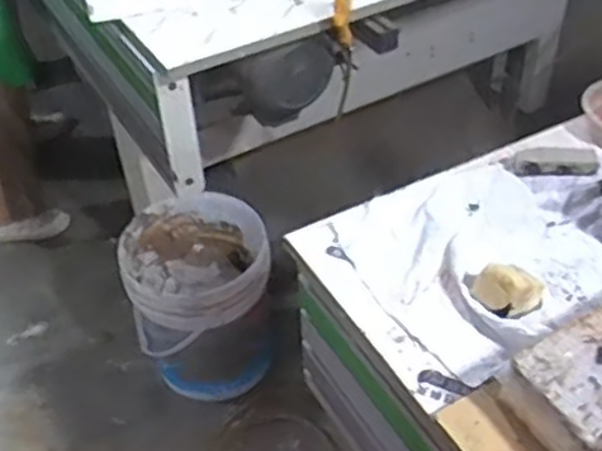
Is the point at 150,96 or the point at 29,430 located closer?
the point at 150,96

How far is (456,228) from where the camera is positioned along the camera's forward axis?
866mm

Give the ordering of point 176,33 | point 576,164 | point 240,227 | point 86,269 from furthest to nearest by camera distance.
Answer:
point 86,269, point 240,227, point 176,33, point 576,164

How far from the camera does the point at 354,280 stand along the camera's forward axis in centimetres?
83.3

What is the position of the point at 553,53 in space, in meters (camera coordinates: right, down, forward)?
(0.693, -0.471, 2.206)

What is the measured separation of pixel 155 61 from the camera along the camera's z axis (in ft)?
3.822

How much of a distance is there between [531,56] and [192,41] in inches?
52.76

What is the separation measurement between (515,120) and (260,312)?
108.5cm

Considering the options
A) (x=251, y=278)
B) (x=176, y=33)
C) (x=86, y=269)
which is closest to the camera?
(x=176, y=33)

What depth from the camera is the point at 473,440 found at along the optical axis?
0.671 meters

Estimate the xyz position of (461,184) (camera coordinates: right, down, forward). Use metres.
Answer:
(0.189, -0.048, 0.938)

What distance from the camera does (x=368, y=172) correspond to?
2095 millimetres

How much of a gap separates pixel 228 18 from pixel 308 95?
0.222 m

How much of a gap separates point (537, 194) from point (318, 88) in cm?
57.3

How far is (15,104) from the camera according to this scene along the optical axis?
6.273 ft

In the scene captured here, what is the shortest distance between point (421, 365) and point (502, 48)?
5.457 feet

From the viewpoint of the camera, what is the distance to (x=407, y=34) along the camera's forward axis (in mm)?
1995

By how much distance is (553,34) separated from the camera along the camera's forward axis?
7.024 ft

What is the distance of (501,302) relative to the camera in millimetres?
766

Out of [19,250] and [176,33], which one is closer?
[176,33]

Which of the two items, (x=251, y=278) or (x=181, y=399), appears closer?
(x=251, y=278)

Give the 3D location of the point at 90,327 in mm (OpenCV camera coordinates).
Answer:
(-505, 245, 1912)

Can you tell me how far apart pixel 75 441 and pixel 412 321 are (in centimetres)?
115.6
